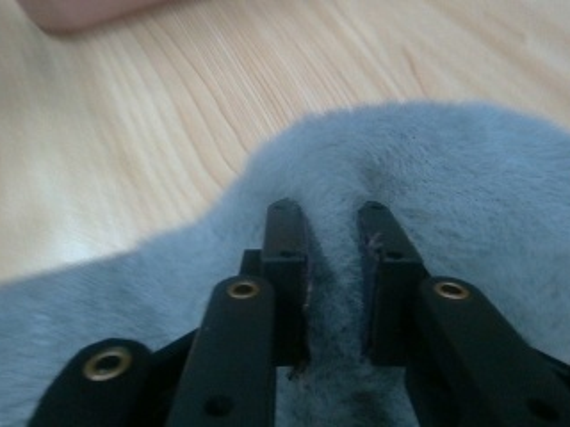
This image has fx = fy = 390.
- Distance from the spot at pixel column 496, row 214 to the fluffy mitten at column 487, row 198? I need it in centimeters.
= 0.5
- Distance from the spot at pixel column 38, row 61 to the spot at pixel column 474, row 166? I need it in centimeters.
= 21.6
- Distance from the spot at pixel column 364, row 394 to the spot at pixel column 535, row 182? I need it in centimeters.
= 7.7
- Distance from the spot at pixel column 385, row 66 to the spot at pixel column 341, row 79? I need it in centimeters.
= 2.4
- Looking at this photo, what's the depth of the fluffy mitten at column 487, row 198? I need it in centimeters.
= 10.9
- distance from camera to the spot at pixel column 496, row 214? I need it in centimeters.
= 10.6
